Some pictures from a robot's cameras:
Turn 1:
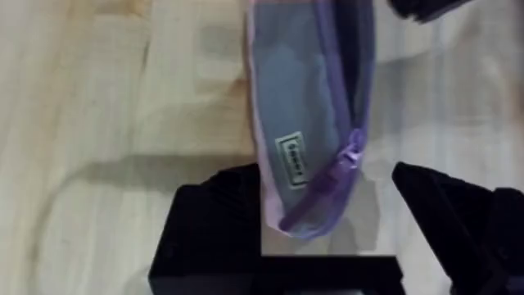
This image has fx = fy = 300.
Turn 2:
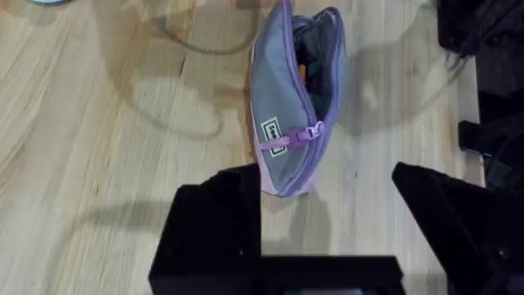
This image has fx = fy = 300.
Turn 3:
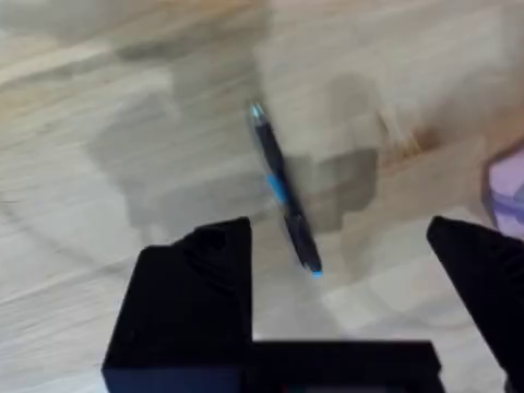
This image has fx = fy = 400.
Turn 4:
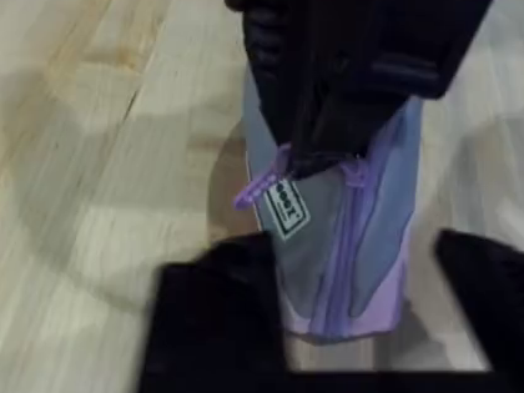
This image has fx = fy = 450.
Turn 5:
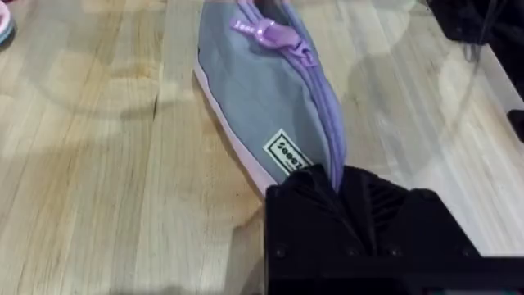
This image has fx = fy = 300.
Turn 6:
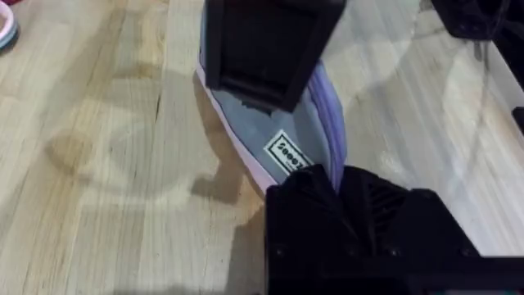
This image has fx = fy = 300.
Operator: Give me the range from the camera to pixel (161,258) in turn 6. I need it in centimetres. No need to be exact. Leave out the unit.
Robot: 22
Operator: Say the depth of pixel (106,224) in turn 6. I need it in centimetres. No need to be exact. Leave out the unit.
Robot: 23
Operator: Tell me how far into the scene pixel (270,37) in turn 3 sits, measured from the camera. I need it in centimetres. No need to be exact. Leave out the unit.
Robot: 27
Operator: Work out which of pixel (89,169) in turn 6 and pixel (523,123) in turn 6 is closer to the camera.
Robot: pixel (89,169) in turn 6
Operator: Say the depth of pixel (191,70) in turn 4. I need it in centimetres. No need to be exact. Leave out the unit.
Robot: 34
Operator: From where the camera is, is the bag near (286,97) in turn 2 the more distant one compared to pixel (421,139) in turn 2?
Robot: No
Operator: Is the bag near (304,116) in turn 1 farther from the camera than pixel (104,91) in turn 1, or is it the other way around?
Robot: pixel (104,91) in turn 1
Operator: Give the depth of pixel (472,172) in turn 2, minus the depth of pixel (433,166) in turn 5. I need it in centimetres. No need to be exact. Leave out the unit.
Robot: 13
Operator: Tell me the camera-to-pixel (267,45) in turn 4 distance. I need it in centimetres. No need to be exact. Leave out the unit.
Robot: 18
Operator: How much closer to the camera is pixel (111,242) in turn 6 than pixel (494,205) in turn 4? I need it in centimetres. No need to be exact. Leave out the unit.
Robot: 9
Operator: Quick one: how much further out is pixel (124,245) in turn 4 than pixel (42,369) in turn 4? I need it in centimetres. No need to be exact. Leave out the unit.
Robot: 4
